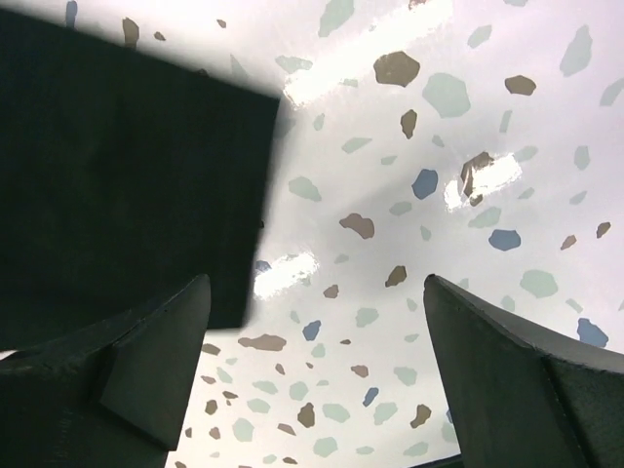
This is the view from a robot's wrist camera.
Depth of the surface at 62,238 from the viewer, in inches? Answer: approximately 9.4 in
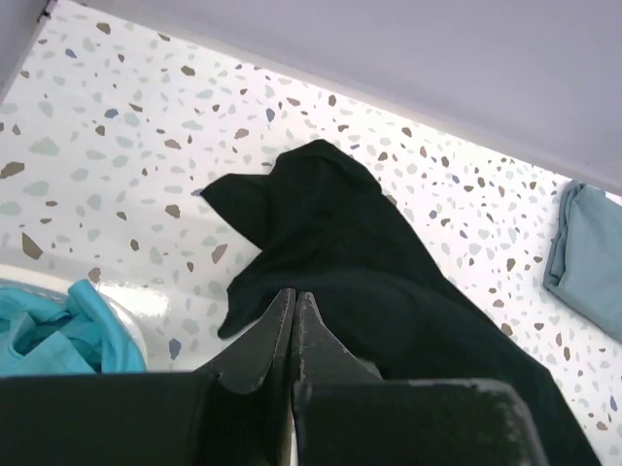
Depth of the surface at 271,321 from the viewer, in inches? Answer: approximately 4.3 in
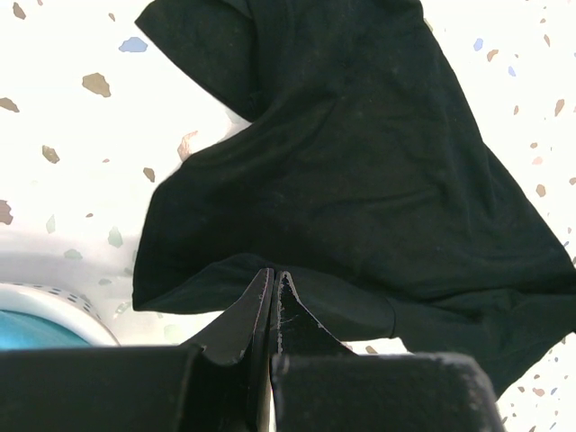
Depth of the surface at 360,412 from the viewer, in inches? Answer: approximately 1.2 in
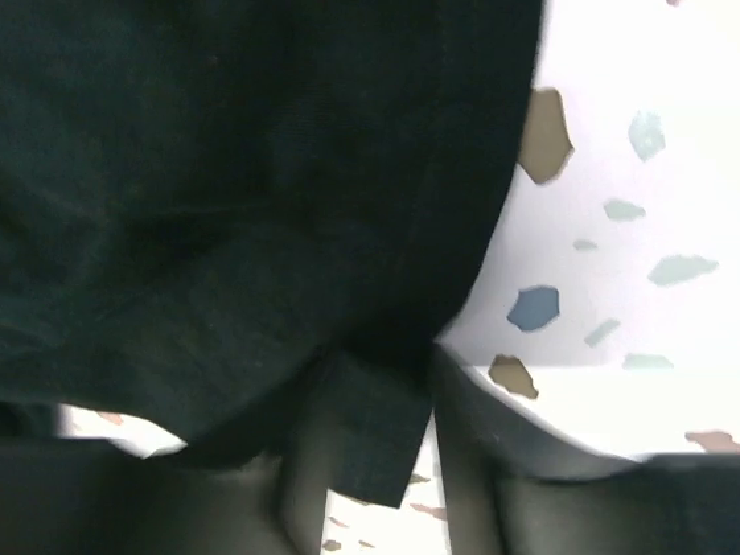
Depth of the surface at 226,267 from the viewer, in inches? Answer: approximately 5.7 in
